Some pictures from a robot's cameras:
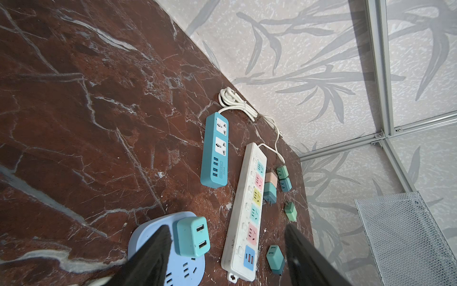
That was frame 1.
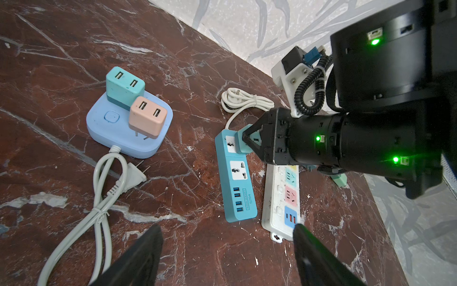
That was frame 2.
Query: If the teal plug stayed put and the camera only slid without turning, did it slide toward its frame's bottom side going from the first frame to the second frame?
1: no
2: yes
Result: 2
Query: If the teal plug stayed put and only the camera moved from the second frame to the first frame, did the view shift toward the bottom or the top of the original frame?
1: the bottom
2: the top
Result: 2
